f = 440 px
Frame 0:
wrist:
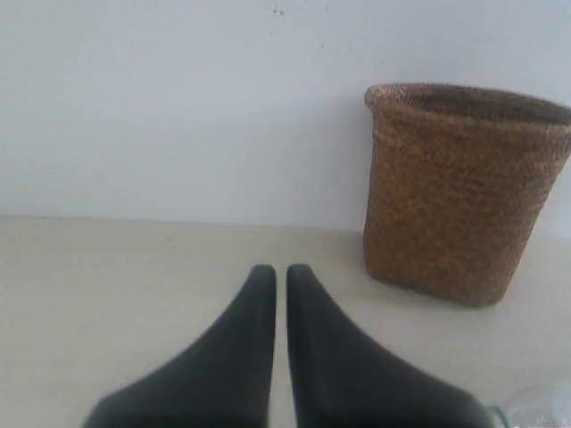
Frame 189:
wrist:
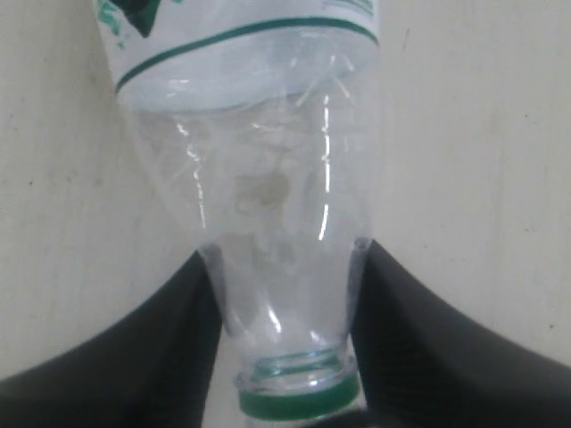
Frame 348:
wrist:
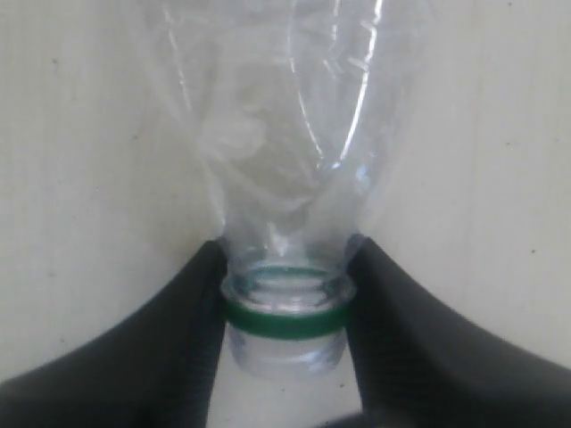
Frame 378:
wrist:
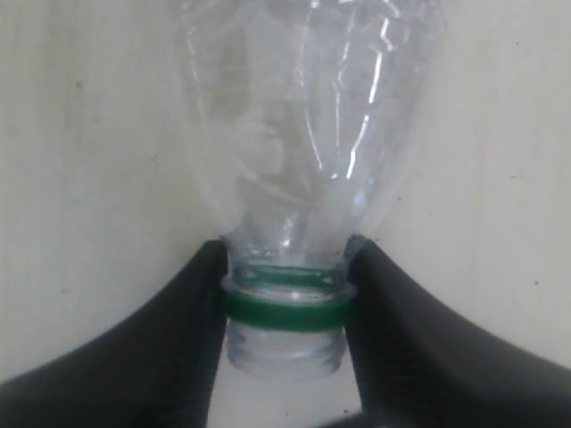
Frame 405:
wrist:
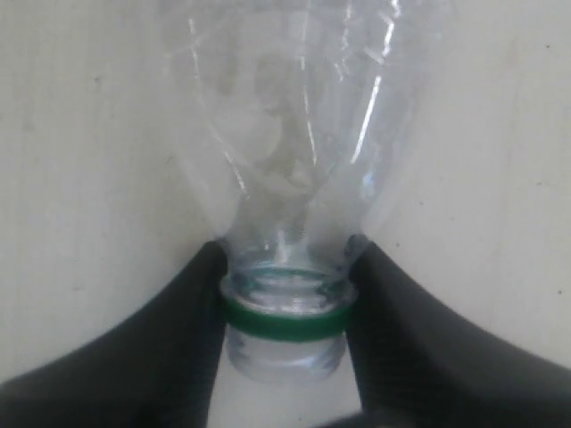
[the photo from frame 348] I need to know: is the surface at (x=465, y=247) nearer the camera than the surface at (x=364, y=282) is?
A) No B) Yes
A
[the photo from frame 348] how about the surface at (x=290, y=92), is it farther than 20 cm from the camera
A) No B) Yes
A
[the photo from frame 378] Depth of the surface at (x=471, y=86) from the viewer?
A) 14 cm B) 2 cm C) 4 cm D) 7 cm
A
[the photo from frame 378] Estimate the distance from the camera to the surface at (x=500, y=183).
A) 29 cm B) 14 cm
B
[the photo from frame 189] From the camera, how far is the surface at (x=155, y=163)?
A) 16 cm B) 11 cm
A
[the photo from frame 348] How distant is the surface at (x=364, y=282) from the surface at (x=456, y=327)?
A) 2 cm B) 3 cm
B
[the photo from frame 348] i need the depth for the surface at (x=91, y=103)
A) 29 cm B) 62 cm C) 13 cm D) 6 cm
C
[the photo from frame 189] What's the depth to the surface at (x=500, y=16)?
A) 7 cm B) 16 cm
B
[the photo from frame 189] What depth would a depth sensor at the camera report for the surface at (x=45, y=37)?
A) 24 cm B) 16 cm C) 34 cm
B
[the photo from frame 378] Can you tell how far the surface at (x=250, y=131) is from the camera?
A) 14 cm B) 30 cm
A
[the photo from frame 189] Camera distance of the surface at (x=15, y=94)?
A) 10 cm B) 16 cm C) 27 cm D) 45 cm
B
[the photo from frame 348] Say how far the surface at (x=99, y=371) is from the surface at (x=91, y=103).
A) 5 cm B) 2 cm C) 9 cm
C
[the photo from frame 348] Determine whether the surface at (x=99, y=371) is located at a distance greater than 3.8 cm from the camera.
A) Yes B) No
A
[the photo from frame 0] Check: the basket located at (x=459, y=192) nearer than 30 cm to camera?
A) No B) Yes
A
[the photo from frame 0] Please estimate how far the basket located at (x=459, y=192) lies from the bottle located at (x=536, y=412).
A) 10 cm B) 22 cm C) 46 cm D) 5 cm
B
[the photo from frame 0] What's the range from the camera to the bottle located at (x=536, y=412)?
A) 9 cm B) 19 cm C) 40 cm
C
